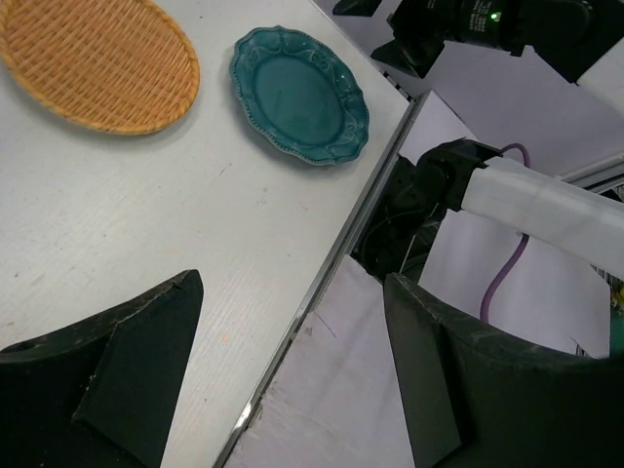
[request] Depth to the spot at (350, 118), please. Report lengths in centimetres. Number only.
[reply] 53.6
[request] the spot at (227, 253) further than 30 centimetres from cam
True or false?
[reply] True.
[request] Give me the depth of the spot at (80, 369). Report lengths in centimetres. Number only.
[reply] 7.2
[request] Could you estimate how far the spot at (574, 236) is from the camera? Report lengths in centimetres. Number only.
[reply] 35.4
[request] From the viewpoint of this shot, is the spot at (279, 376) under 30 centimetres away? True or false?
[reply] False.
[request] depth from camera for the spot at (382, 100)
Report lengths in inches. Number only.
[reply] 24.1
